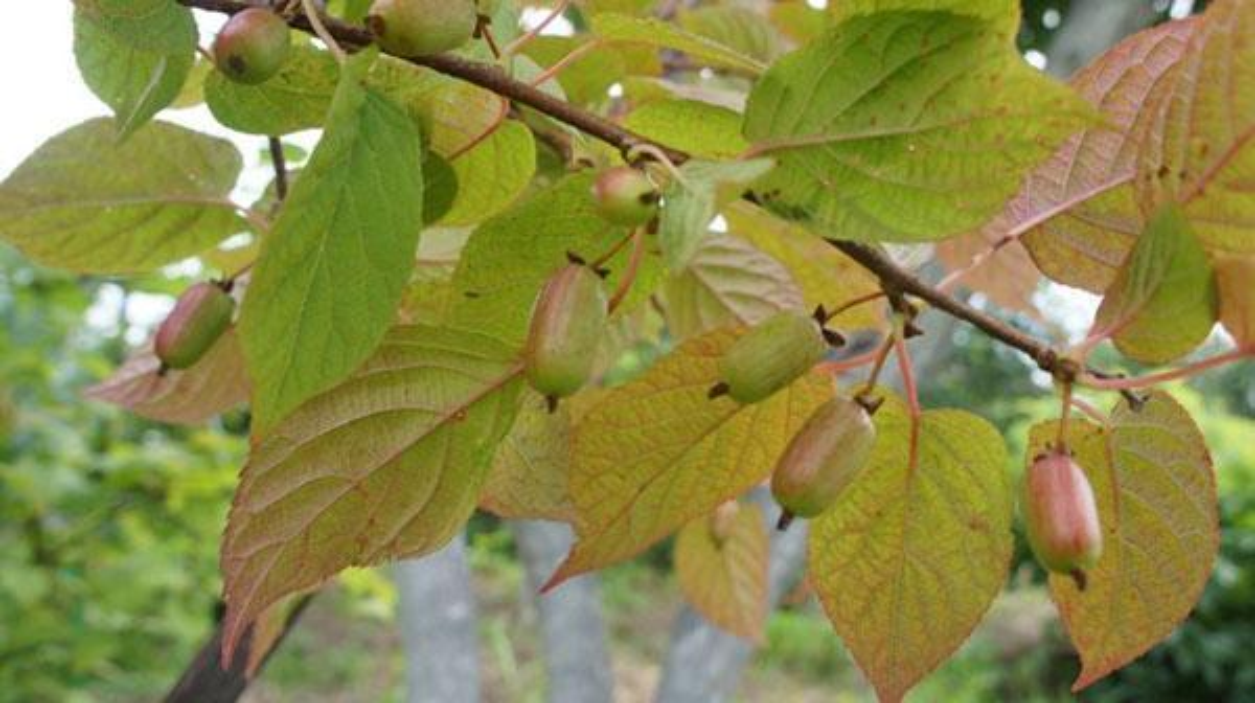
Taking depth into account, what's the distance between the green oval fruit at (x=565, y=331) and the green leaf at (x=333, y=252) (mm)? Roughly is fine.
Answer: 45 millimeters
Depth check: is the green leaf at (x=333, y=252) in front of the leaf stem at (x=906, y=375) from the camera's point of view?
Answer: yes
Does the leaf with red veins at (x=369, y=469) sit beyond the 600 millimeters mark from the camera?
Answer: no
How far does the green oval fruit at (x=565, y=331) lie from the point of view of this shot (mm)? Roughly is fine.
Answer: 349 millimeters
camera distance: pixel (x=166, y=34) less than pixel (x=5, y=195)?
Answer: yes
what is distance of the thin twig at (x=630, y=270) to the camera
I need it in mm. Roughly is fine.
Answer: 374 millimeters
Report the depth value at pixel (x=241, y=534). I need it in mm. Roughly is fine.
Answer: 363 millimeters
